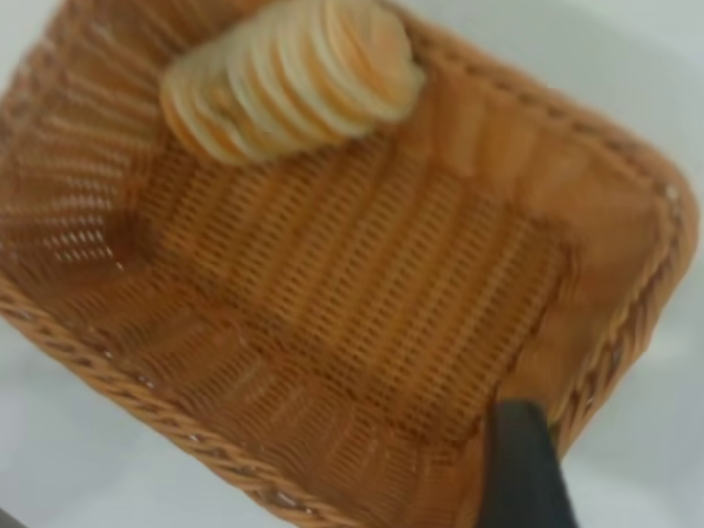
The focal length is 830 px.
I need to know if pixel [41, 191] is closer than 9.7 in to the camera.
No.

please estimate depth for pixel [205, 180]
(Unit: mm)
447 mm.

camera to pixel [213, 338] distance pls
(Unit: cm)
42.5 cm.

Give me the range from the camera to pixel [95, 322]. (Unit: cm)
39.6 cm.

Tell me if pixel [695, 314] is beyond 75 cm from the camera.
No.

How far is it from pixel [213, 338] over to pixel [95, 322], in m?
0.059 m.

